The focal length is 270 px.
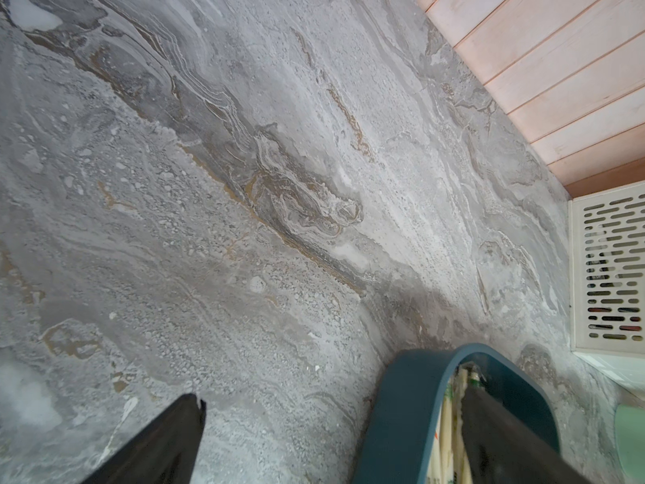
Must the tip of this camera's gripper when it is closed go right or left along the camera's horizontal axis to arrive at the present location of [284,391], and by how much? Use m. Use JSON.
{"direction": "left", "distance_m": 0.027}

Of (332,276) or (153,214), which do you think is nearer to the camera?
(153,214)

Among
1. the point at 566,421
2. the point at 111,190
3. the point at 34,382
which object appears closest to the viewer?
the point at 34,382

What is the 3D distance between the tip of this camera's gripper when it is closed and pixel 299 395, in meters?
0.10

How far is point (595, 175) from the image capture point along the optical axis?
0.48 meters

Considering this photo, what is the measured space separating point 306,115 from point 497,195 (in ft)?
0.92

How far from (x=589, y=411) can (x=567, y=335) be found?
0.11 m

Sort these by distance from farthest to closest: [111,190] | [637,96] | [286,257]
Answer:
[637,96] → [286,257] → [111,190]

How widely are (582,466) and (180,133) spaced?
0.58 meters

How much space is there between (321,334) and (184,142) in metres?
0.15

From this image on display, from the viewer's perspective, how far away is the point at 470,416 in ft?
0.29

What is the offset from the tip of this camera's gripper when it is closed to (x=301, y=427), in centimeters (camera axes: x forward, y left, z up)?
(8.3, 1.6, -6.2)

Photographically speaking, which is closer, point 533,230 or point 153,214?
point 153,214

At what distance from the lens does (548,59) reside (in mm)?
370

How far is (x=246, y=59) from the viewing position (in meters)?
0.20

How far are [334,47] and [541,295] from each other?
39.4 centimetres

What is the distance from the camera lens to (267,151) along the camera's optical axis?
0.656 ft

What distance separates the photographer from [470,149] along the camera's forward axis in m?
0.34

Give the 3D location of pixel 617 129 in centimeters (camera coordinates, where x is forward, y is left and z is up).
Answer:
(41.0, -45.8, 16.4)

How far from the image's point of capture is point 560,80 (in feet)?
1.26

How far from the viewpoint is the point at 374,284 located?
0.745 feet

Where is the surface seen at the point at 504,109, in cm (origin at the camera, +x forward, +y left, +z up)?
(43.9, -29.9, 20.3)

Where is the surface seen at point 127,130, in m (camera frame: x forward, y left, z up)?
(0.159, 0.111, 0.060)

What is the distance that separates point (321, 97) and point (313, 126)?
30 mm

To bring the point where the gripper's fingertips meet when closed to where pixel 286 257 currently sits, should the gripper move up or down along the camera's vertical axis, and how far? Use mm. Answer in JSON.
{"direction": "up", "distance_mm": 42}

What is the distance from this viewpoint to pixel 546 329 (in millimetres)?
357

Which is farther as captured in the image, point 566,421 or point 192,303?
point 566,421
